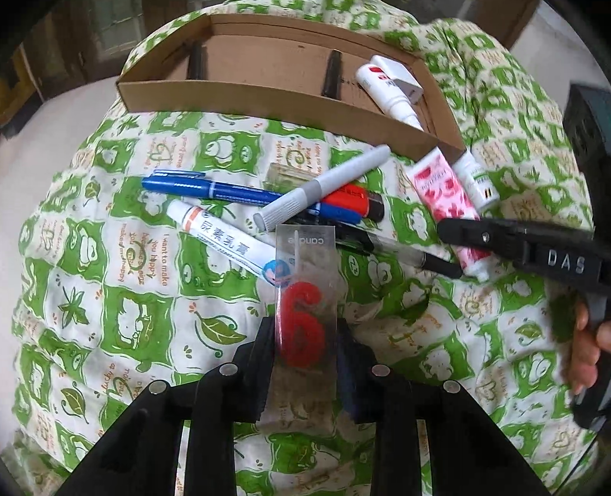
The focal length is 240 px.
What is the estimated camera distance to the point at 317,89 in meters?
0.189

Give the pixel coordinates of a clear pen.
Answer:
(400, 254)

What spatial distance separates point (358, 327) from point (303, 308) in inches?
1.54

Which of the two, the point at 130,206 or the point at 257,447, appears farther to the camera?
the point at 130,206

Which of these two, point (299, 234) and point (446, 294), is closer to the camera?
point (299, 234)

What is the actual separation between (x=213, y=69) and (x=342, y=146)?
159 millimetres

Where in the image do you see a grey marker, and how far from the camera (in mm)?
[321,187], 139 mm

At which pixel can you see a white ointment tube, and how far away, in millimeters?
(225, 240), 120 millimeters

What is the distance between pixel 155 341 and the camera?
0.316 feet

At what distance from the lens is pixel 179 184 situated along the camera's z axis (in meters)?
0.124

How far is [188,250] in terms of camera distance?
118 mm

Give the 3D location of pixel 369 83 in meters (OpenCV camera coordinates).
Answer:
(0.062, -0.162, 0.187)

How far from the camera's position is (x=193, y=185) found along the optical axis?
126 mm

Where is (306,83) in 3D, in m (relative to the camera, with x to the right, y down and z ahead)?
(0.001, -0.158, 0.189)

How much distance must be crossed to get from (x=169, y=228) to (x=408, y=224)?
15.9cm

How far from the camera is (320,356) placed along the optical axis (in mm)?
102

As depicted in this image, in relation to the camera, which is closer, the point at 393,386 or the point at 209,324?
the point at 393,386

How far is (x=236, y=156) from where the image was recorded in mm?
146

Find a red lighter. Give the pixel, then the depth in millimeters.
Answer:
[354, 200], 151 millimeters

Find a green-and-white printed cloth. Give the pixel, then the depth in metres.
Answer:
(124, 316), 0.095 metres

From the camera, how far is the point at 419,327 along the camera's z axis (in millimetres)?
126

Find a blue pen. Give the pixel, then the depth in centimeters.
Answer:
(243, 193), 13.2 centimeters

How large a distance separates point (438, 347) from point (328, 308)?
7.5cm
